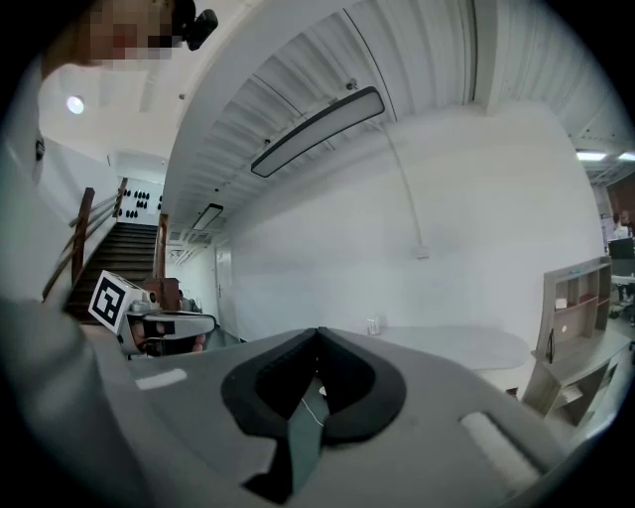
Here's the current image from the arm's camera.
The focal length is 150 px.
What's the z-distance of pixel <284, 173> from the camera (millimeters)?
1892 millimeters.
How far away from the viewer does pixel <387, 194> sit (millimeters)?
1170 millimeters.
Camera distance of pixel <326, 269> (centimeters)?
149.7 centimeters.
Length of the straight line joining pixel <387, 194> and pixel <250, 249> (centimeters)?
213.7 centimeters.
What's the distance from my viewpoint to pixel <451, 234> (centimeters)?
87.4 centimeters.
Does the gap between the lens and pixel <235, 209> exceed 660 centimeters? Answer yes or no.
No.
